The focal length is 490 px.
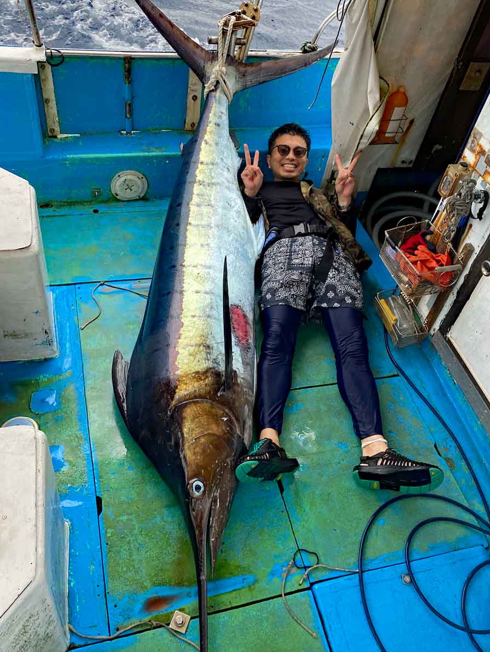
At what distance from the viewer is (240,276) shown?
2.68 m

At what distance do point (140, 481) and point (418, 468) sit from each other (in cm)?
120

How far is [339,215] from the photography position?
3152mm

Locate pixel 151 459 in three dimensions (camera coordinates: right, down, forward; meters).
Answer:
(-0.41, 0.59, 2.18)

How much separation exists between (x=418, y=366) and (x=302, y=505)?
110cm

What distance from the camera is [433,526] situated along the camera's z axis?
88.5 inches

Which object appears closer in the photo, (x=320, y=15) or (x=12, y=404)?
(x=12, y=404)

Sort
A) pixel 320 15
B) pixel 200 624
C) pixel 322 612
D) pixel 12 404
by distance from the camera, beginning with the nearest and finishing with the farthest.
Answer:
pixel 200 624 → pixel 322 612 → pixel 12 404 → pixel 320 15

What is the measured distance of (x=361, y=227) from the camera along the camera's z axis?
363 cm

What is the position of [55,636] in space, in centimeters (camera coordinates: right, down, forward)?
(-60, 98, 157)

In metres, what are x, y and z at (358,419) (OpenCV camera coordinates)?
(0.55, 0.45, 2.40)

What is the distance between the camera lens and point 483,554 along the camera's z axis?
2.19 m

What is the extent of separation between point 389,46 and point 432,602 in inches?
116

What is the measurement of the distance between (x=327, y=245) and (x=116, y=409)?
4.97ft

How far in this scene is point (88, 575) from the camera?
76.5 inches

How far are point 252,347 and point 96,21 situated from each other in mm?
7770

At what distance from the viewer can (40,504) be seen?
4.53 ft

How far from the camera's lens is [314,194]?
3189 millimetres

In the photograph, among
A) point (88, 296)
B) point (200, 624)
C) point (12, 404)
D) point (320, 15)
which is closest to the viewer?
point (200, 624)

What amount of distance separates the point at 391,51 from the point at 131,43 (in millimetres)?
6018

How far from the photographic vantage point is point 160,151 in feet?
11.7

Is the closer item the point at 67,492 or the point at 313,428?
the point at 67,492

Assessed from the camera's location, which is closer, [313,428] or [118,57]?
[313,428]
